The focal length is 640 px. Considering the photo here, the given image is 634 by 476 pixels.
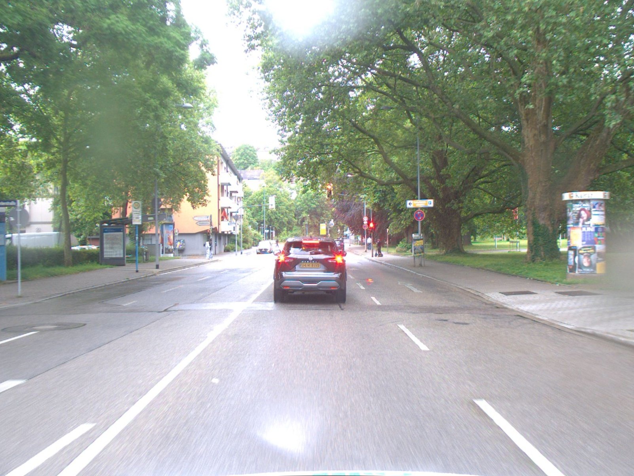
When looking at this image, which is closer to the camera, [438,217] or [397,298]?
[397,298]

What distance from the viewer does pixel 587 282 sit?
20365mm

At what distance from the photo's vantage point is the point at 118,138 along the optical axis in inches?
1424

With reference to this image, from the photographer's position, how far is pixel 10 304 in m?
17.8

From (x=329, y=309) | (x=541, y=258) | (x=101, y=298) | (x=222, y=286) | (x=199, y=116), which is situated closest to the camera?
(x=329, y=309)

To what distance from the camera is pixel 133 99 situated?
25.0 meters

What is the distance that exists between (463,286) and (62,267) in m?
20.6

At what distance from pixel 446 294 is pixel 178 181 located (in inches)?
1179

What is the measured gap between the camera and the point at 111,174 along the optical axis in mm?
41677

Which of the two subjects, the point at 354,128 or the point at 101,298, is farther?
the point at 354,128

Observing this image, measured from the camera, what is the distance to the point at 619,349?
365 inches

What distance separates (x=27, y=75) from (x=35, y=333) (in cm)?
882

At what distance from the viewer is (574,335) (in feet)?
35.4

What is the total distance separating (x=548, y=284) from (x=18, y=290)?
1752 centimetres

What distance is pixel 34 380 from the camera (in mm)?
7220

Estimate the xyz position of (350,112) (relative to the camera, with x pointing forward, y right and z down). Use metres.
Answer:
(37.70, 2.00, -7.04)

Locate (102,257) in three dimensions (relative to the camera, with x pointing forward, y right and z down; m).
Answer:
(44.53, -14.85, 1.27)

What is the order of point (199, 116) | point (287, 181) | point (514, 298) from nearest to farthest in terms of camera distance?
point (514, 298), point (199, 116), point (287, 181)

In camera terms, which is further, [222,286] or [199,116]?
[199,116]

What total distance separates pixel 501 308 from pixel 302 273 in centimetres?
491

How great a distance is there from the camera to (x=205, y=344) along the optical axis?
9.38 metres

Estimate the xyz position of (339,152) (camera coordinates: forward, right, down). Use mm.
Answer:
(48408, 1738, -6192)

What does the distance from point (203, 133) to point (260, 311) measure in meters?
31.3
